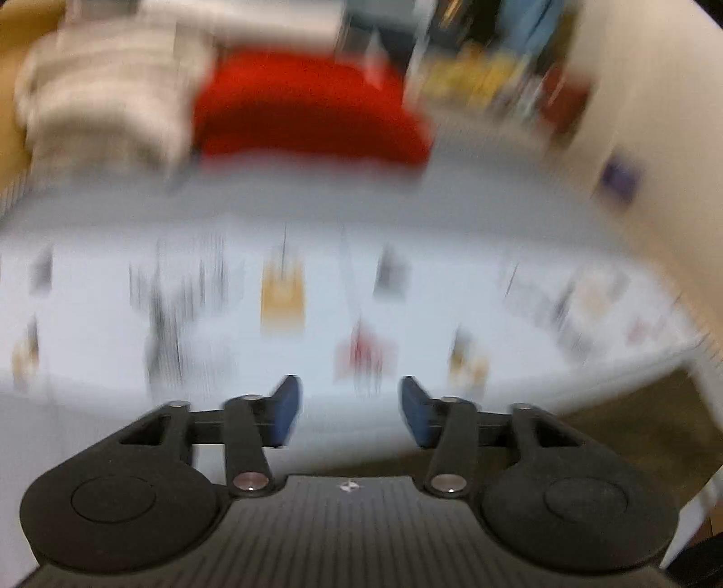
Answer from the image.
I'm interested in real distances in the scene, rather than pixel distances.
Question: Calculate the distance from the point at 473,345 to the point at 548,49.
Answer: 1.900 metres.

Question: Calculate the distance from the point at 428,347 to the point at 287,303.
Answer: 0.193 metres.

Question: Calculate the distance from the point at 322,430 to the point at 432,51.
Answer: 2.206 metres.

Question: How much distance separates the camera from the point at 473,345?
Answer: 0.444 metres.

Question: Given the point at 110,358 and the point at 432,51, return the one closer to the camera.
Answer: The point at 110,358.

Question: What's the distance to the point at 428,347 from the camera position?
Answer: 0.429 metres.

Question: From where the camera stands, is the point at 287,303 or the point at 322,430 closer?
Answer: The point at 322,430.

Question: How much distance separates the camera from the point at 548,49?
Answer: 1.230 metres.

